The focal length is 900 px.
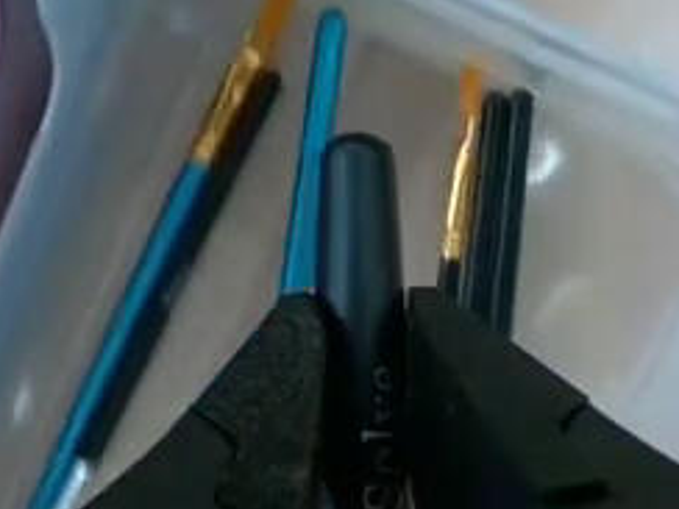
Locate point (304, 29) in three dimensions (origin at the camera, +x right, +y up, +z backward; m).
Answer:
(-0.008, 0.050, -0.195)

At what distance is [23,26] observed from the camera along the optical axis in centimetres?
14.4

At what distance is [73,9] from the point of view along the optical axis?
0.462ft

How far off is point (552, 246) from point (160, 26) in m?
0.100

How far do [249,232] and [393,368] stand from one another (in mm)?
116

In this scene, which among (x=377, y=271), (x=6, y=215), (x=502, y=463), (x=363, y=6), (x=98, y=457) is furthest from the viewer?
(x=98, y=457)

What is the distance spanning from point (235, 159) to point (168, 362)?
0.053 m

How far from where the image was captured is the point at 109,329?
0.693 ft

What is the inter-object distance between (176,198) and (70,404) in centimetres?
6.1

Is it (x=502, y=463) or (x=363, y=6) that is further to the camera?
(x=363, y=6)

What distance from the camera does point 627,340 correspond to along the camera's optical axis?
207mm

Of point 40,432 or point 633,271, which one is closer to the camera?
point 633,271

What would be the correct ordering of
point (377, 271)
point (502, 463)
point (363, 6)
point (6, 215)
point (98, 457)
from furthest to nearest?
point (98, 457) > point (363, 6) > point (6, 215) > point (377, 271) > point (502, 463)

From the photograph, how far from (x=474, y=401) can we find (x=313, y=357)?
0.017 m

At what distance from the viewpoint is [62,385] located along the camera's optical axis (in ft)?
0.725

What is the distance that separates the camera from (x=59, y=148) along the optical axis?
20.2cm

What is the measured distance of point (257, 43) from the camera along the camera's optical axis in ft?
0.633

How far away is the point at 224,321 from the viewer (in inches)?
8.40

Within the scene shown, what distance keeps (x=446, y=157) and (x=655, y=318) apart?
58 millimetres

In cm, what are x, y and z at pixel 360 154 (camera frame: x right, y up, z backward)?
(0.2, 1.2, -10.8)

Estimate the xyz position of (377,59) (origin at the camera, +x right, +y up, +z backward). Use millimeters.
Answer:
(8, 43, -197)

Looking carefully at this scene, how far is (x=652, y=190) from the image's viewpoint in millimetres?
199
